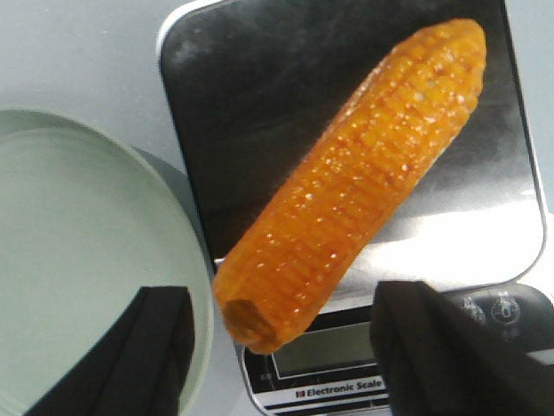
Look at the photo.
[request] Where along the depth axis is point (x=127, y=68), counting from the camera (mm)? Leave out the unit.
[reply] 222
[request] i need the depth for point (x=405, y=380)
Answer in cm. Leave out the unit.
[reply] 9.0
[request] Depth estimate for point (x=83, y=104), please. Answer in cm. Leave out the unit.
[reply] 23.0
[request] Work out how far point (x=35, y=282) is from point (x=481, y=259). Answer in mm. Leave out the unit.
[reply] 229
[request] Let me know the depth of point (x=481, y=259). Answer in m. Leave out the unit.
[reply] 0.177
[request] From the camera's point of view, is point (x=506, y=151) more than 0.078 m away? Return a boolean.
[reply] True
